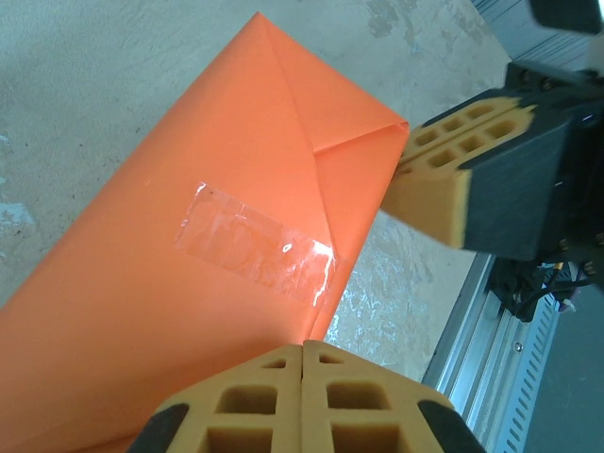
Question: Tell me the distance between the camera and point (432, 220).
(A) 274 mm
(B) 146 mm
Answer: B

Question: how far point (411, 165) from point (273, 209)
(A) 76 mm
(B) 114 mm
(C) 171 mm
Answer: A

Question: Point (82, 340) is how far from the camera?
(A) 77 mm
(B) 22 mm
(C) 41 mm
Answer: A

Question: Would you say point (411, 165) sits under 330 mm away from the camera?
(A) Yes
(B) No
Answer: A

